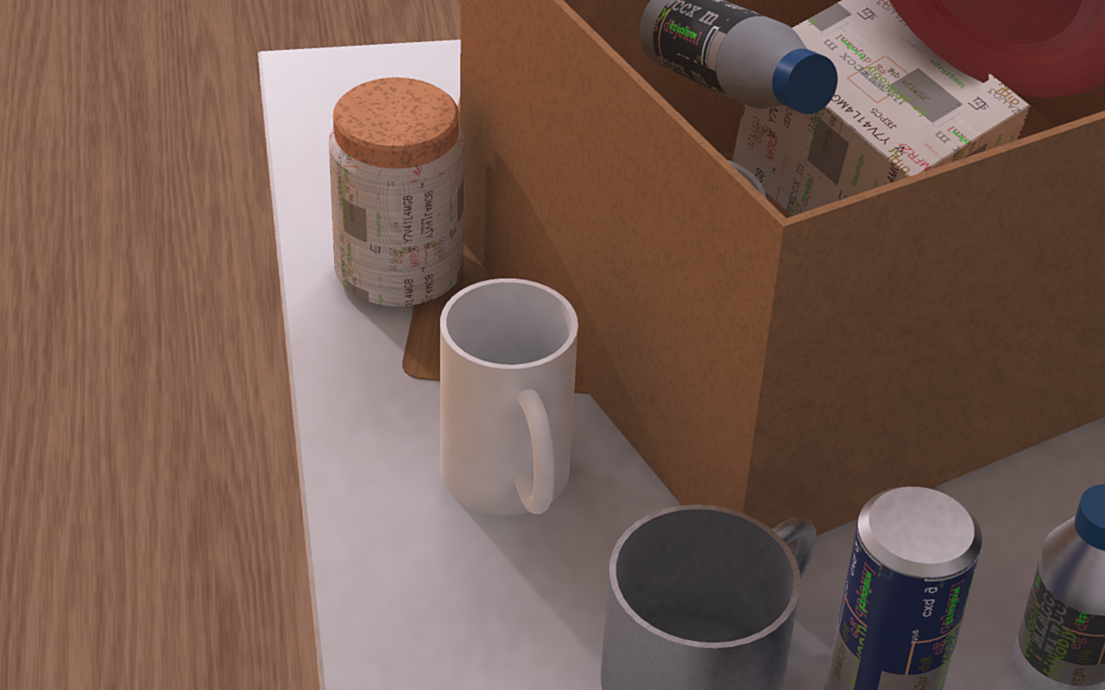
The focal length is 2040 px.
Operator: Let's figure out how wide the mug near (507, 401) is. Report lengths in meters. Leave out the unit.
Robot: 0.066
Operator: Whats the length of the mug near (507, 401)
Report lengths in meters. Leave out the unit.
Robot: 0.122
Operator: How wide does the hand have to open to take the jar? Report lengths in meters. Leave out the unit.
Robot: 0.073
Operator: Work out how far the mug near (507, 401) is from the bottle near (737, 53). Report lengths in meters. Leave out the unit.
Robot: 0.209
Operator: Along its longest axis, how long is the jar? Report lengths in meters. Leave out the unit.
Robot: 0.129
